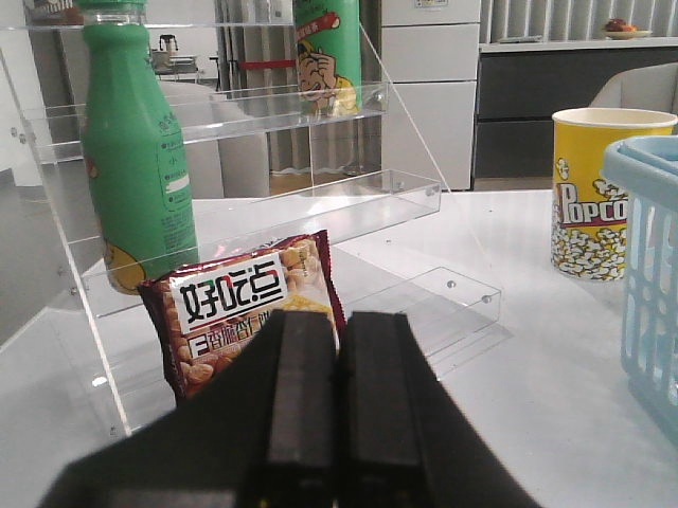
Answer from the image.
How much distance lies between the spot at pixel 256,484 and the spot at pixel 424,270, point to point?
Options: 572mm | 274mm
572mm
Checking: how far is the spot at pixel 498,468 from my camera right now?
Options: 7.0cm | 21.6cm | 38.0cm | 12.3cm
7.0cm
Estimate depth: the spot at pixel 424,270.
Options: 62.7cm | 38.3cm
62.7cm
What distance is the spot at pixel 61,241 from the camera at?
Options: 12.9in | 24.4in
12.9in
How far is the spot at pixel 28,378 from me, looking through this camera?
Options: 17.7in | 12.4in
17.7in
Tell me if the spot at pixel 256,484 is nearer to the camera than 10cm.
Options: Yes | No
Yes
